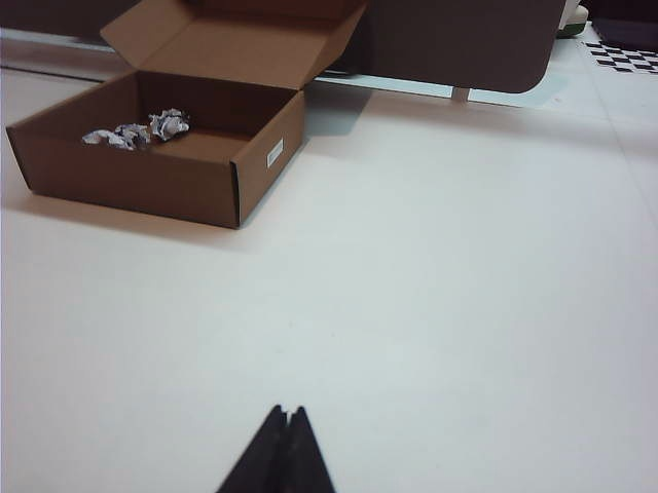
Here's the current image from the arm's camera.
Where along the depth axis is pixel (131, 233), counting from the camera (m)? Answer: 0.384 m
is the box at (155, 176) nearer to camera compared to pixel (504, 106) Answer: Yes
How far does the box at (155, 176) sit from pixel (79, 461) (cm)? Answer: 21.8 cm
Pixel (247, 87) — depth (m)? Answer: 0.507 m
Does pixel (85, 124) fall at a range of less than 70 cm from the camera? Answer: Yes
